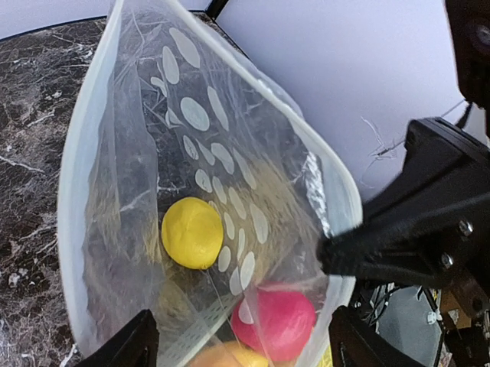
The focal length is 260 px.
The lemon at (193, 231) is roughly 6.9 cm across.
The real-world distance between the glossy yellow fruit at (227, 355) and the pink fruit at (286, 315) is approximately 6.4 cm.
